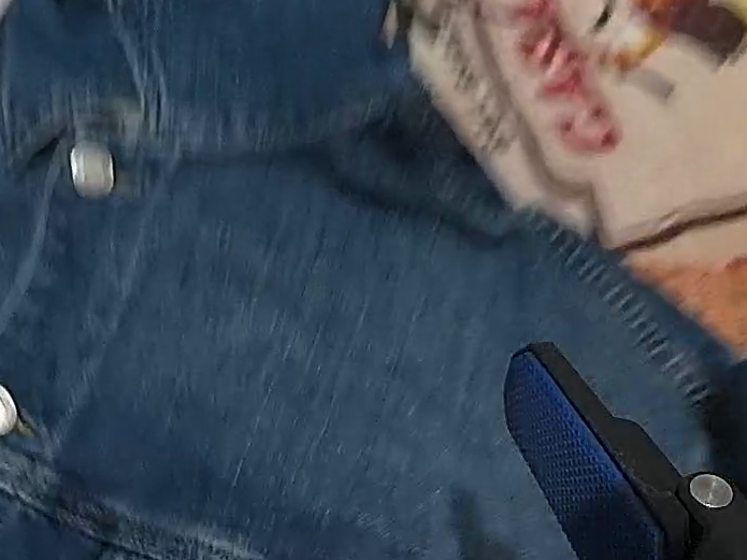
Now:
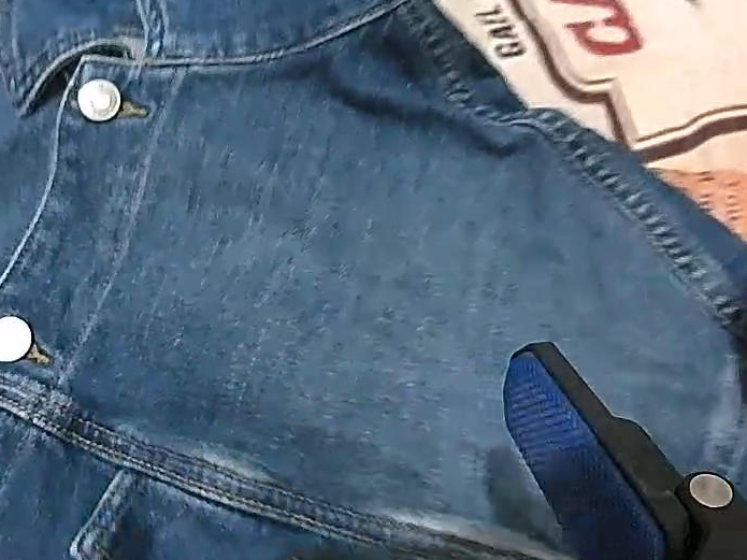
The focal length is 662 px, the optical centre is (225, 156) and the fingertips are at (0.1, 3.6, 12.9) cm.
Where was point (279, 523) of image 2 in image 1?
out of view
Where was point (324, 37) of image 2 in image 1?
[326, 128]
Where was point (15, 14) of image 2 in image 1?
[7, 72]
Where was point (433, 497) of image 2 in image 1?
out of view
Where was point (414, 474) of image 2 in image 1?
[408, 553]
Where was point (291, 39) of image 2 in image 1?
[292, 126]
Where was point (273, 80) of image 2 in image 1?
[270, 161]
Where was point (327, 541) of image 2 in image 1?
out of view
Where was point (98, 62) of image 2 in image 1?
[92, 131]
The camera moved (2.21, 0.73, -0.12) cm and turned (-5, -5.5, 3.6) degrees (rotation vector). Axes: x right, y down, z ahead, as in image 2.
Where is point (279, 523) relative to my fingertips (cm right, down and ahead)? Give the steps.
Match in image 1: out of view, so can't triangulate
Depth by eye ≈ 16.5 cm
Right of the camera ≈ 1.5 cm
Down from the camera ≈ 10.3 cm
From the fingertips = (right, down, depth) - fingertips = (1.5, 10.3, 16.5) - (0.1, 3.6, 12.9) = (1.4, 6.7, 3.6) cm
Would the fingertips close on that exact spot? no
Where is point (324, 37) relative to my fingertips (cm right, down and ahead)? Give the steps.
Match in image 1: (326, 128)
Lens distortion: small
With the camera's turn undone = (326, 128) rotated by (5, 5.5, -3.6) degrees = (389, 60)
Disparity in x = 389 - 324 = 65 px
Pixels from centre = 389 - 225 = 164 px
Depth = (focal length * move right - pixels from centre * move ahead) / disparity = (662 * 2.21 - 164 * (-0.12)) / 65 = (1463.02 - (-19.68)) / 65 = 1482.7 / 65 = 22.8 cm
Right of the camera = (x - centre x) * depth / focal length = (324 - 225) * 22.8 / 662 = 3.4 cm
Down from the camera = (y - centre y) * depth / focal length = (37 - 156) * 22.8 / 662 = -4.1 cm
From the fingertips = (right, down, depth) - fingertips = (3.4, -4.1, 22.8) - (0.1, 3.6, 12.9) = (3.3, -7.7, 9.9) cm
Would the fingertips close on that exact spot? no
